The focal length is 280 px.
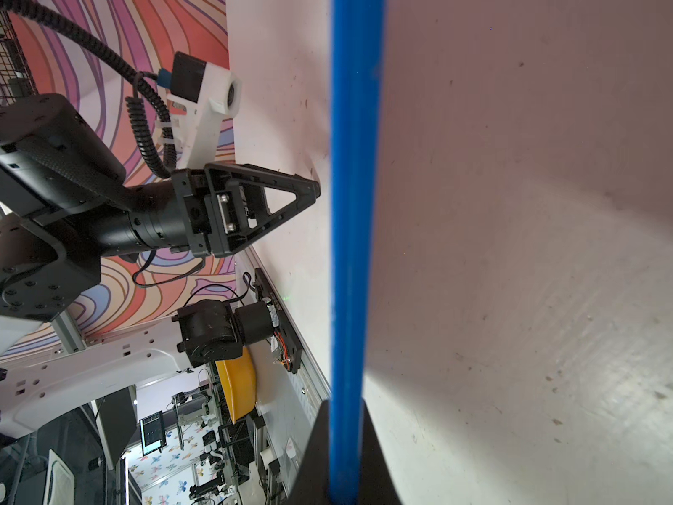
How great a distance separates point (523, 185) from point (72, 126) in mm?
293

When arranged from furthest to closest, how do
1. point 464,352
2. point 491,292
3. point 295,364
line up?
point 295,364 > point 464,352 > point 491,292

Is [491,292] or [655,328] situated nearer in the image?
[655,328]

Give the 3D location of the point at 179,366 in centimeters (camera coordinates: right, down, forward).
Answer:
(-22.7, 15.4, 42.0)

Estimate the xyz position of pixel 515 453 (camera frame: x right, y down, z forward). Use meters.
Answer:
(0.105, 0.109, 0.161)

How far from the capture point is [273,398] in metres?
0.689

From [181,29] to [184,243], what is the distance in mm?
434

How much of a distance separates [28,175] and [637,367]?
1.166 feet

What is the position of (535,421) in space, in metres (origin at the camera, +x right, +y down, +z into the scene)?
(0.107, 0.085, 0.148)

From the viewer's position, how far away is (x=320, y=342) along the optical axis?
37.9 centimetres

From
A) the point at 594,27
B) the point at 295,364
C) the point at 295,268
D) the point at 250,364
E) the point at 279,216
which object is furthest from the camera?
the point at 250,364

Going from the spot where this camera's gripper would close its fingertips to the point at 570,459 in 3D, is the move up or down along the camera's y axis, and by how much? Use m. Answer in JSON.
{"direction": "down", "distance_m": 0.045}

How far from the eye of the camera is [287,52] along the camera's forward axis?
0.308 m

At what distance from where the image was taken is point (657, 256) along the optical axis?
98 mm

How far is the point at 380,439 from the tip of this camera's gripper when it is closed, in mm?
237

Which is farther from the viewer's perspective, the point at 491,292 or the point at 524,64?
the point at 491,292

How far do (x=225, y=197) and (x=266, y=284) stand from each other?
1.076 ft

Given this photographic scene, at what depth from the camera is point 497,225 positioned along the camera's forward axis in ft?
0.479

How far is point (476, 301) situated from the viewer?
0.541 feet

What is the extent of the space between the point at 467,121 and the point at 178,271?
0.739 metres

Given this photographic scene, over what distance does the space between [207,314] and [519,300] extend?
43.3 centimetres

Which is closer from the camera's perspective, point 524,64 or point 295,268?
point 524,64

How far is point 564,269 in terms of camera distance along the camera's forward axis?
12.4 cm

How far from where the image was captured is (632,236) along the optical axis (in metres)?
0.103

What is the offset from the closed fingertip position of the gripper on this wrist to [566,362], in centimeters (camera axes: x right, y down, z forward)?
(10.5, -0.2, 3.4)

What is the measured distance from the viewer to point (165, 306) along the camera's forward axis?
0.750 m

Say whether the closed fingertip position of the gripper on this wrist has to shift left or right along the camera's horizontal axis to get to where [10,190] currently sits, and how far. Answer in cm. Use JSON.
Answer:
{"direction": "left", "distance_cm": 23.0}
